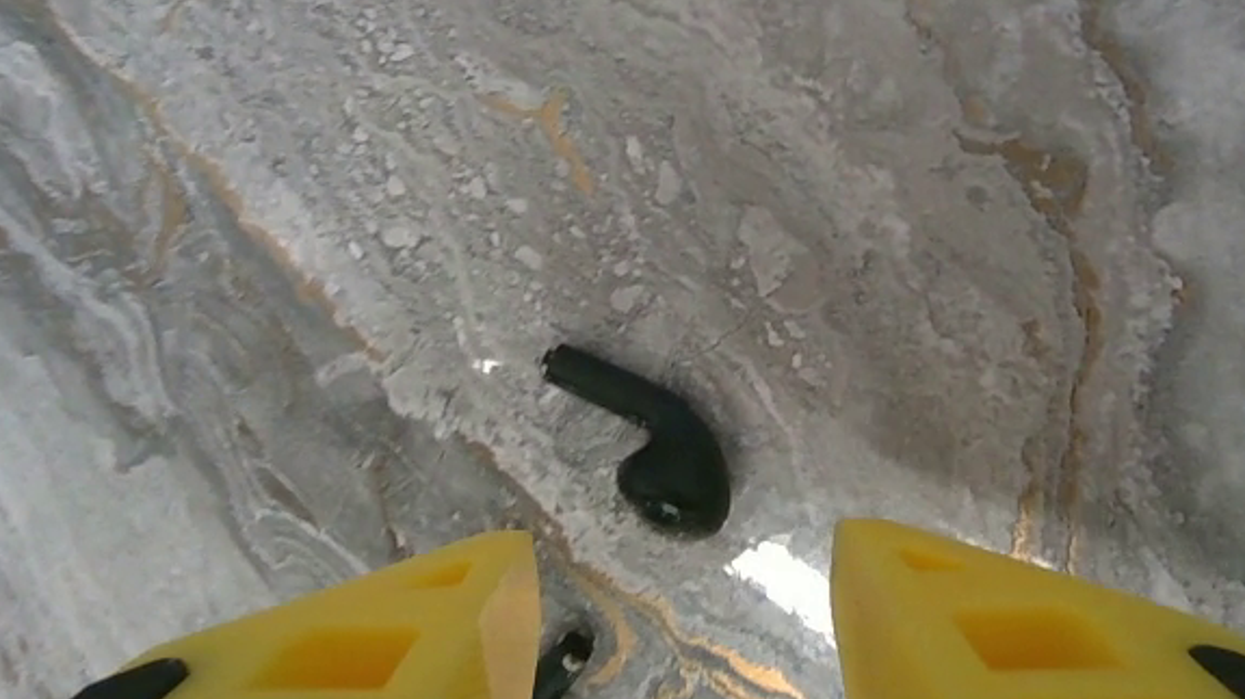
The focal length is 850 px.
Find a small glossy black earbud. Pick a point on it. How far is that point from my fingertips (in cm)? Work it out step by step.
Where the fingertips would meet: at (683, 563), depth ≈ 9.3 cm
Small glossy black earbud: at (674, 479), depth ≈ 10.9 cm
Forward = object depth − fingertip depth = 10.9 − 9.3 = 1.6 cm
Right of the fingertips ≈ -0.1 cm
Down from the fingertips ≈ -0.5 cm
Straight-line distance = √(forward² + right² + down²) = √(1.6² + (-0.1)² + (-0.5)²) = 1.7 cm
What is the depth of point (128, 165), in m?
0.148
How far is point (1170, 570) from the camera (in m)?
0.097
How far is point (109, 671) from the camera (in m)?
0.177
